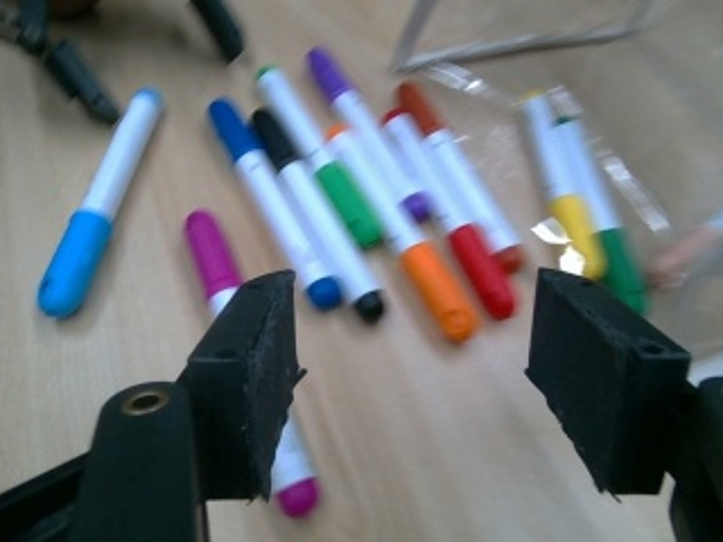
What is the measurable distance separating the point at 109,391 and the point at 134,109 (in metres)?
0.146

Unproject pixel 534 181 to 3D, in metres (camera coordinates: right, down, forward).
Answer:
(0.098, -0.050, 0.274)

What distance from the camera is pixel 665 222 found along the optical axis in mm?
267

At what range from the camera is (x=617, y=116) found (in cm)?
31.5

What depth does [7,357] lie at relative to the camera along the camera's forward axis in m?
0.194

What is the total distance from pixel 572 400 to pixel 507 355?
132 mm

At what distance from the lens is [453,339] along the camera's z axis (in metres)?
0.207

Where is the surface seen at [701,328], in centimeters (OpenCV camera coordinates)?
(16.4, 2.8, 23.1)

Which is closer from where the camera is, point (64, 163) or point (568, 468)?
point (568, 468)

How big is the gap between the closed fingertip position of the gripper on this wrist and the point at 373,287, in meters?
0.099

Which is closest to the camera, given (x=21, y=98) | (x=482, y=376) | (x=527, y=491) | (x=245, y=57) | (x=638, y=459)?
(x=638, y=459)

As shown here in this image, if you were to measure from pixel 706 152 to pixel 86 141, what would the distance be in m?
0.365

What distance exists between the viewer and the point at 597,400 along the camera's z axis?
0.077 meters

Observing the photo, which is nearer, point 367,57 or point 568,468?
point 568,468

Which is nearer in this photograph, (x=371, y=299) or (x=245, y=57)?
(x=371, y=299)

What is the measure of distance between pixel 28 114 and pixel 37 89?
2.0cm

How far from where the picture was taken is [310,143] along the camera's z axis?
0.254 metres

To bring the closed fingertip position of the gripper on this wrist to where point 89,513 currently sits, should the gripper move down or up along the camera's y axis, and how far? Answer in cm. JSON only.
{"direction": "down", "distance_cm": 1.8}

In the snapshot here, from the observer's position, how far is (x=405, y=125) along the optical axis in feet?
0.882

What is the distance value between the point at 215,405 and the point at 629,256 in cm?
22.1

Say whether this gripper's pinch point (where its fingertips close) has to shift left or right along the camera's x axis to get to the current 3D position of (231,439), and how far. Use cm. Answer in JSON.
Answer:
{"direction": "left", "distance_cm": 3.1}

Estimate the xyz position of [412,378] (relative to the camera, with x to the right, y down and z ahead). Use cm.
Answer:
(2.1, 4.5, 20.5)

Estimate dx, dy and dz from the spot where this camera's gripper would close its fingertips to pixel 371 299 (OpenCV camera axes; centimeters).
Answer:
(-0.7, 0.5, 9.6)

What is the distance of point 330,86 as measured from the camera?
28.1 centimetres

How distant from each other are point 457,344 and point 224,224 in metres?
0.123

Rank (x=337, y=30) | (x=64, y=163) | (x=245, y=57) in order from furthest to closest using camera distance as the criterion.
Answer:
(x=337, y=30)
(x=245, y=57)
(x=64, y=163)

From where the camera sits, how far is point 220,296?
0.201 metres
